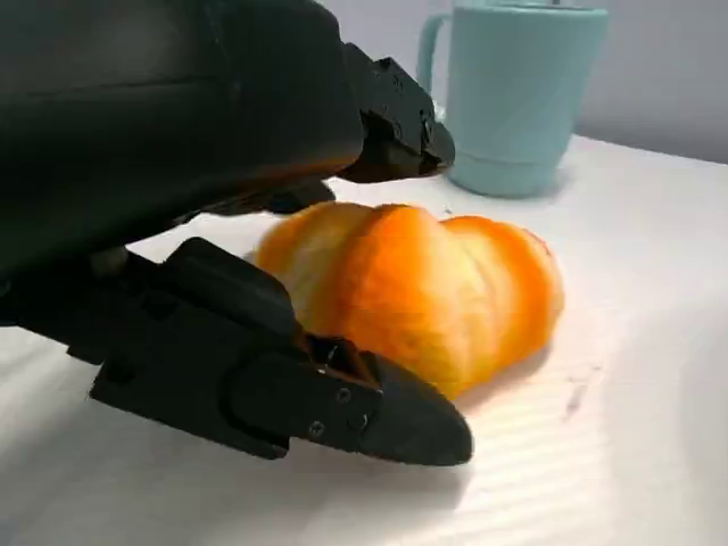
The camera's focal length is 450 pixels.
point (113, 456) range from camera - 12.4 centimetres.
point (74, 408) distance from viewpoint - 13.7 centimetres.
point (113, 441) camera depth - 12.8 centimetres.
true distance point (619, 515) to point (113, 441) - 13.9 centimetres.
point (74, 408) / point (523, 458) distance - 13.6 centimetres.
